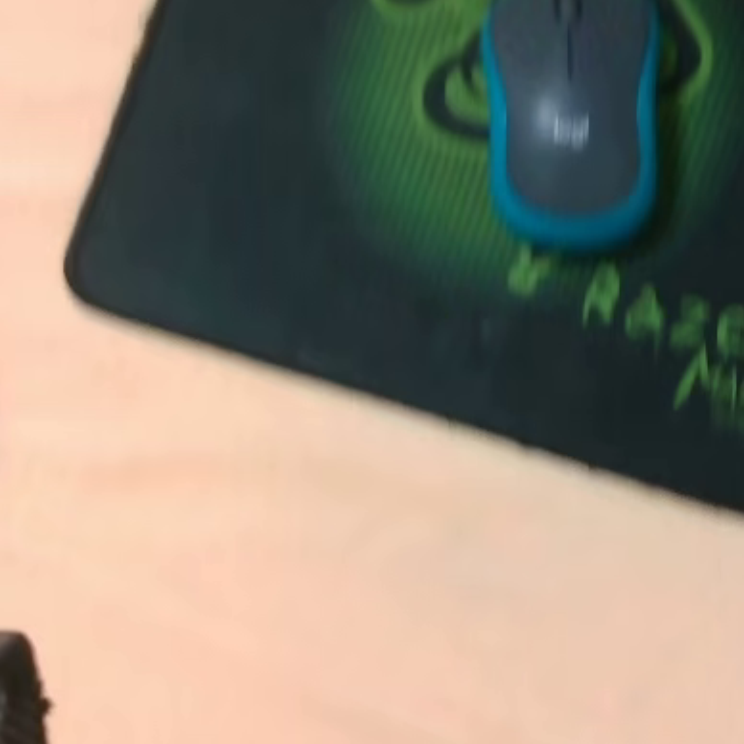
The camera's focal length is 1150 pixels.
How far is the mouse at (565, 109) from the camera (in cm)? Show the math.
Actual span ≈ 5.4 cm
Endpoints: (489, 109), (656, 109)
Apparent span = 656 - 489 = 167 px
Depth = focal length × actual span / apparent span = 1150 × 5.4 / 167 = 37.2 cm
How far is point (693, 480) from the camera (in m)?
0.394
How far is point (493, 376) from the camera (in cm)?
40.2
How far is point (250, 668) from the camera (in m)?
0.405
